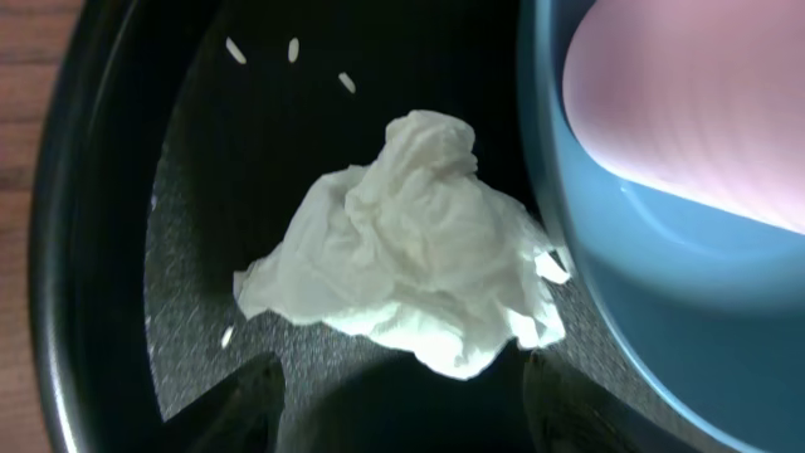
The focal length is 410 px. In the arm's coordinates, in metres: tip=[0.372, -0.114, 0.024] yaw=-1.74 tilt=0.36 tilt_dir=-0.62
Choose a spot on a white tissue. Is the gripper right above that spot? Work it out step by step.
White tissue: pixel (400, 264)
Spot straight below the gripper: (394, 351)
Offset right in the image ≈ 0.000 m
Offset up in the image ≈ 0.023 m
Image right, in the arm's axes = (cos(yaw), sin(yaw)) = (cos(-1.74), sin(-1.74)) = (-0.168, -0.986)
Image up, in the arm's axes = (-sin(yaw), cos(yaw)) = (0.986, -0.168)
Move = offset right * image right + offset up * image up = 0.000 * (-0.168, -0.986) + 0.023 * (0.986, -0.168) = (0.023, -0.004) m
Target = tip + move = (0.372, -0.114) + (0.023, -0.004) = (0.395, -0.118) m
Distance to move = sqrt(0.023^2 + (-0.004)^2) = 0.023 m
Lined up (within 0.02 m)? 0.023 >= 0.02, so no
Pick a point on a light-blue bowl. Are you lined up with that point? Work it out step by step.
Light-blue bowl: pixel (692, 272)
Spot straight below the gripper: (394, 351)
Offset right in the image ≈ 0.102 m
Offset up in the image ≈ 0.014 m
Image right, in the arm's axes = (cos(yaw), sin(yaw)) = (cos(-1.74), sin(-1.74)) = (-0.168, -0.986)
Image up, in the arm's axes = (-sin(yaw), cos(yaw)) = (0.986, -0.168)
Move = offset right * image right + offset up * image up = 0.102 * (-0.168, -0.986) + 0.014 * (0.986, -0.168) = (-0.003, -0.103) m
Target = tip + move = (0.372, -0.114) + (-0.003, -0.103) = (0.369, -0.217) m
Distance to move = sqrt((-0.003)^2 + (-0.103)^2) = 0.103 m
Lined up (within 0.02 m)? 0.103 >= 0.02, so no
